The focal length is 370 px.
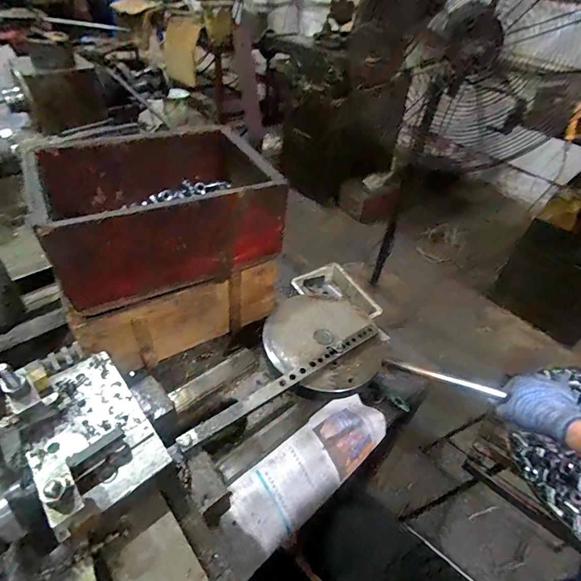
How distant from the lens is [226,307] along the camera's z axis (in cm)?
69.7

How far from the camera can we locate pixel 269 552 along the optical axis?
19.91 inches

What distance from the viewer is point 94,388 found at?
0.442 metres

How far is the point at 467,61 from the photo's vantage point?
1.085 meters

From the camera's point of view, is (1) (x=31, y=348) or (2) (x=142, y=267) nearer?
(2) (x=142, y=267)

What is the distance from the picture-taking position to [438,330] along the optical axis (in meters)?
1.910

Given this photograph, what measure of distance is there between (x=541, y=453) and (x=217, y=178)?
2.562 ft

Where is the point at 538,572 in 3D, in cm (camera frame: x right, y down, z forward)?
(73.0, 82.9, 109.7)

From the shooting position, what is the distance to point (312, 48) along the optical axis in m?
2.001

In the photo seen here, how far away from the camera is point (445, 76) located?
1.198 meters

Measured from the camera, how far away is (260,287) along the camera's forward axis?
706 mm

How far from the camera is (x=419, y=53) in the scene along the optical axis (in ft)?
3.966

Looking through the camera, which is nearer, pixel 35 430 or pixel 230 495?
pixel 35 430

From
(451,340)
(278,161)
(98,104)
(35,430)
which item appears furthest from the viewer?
(278,161)

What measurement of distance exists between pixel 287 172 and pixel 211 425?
8.233 ft

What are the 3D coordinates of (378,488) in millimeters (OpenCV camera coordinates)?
(297, 664, 1252)

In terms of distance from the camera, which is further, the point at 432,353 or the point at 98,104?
the point at 432,353

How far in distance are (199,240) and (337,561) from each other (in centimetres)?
51.0

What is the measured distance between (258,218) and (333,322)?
0.690 ft

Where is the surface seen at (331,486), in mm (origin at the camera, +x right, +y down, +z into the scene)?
(62, 296, 564)

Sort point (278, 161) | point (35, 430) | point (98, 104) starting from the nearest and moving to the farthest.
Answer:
point (35, 430) → point (98, 104) → point (278, 161)

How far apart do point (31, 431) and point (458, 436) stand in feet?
3.762

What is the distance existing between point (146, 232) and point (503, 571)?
1.386 metres
